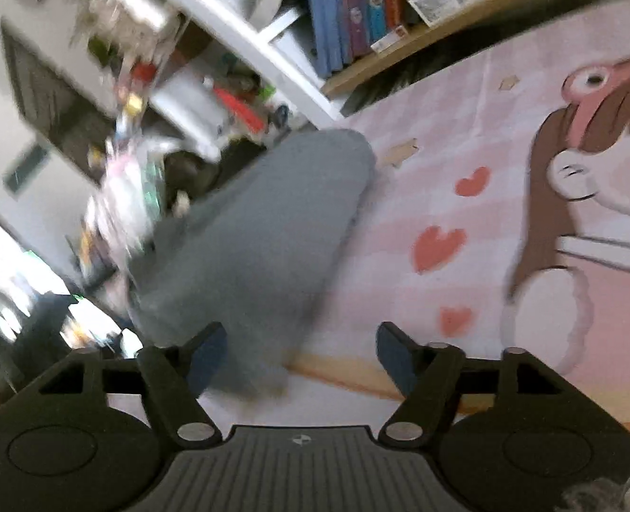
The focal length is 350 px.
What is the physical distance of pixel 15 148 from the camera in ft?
6.014

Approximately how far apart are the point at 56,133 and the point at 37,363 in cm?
237.1

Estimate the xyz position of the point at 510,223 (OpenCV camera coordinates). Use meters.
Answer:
(0.095, -0.015, 0.152)

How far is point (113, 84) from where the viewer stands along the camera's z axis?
76.2 centimetres

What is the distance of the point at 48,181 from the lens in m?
2.038

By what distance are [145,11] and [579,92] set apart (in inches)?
22.72

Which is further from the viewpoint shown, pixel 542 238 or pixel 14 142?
pixel 14 142

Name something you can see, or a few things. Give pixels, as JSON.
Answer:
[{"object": "garment", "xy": [264, 223]}]

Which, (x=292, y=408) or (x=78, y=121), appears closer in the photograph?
(x=292, y=408)

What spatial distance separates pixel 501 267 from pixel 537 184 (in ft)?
0.166

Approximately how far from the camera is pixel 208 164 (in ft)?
2.035

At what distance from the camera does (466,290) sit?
151mm

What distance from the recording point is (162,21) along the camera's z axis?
43.1 cm

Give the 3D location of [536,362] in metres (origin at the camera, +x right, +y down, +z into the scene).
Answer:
(0.057, 0.028, 0.076)

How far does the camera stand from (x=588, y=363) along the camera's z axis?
8.9cm

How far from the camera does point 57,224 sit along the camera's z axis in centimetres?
208.3

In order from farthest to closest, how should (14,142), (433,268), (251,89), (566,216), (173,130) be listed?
(14,142)
(173,130)
(251,89)
(433,268)
(566,216)

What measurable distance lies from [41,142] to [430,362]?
294.0cm
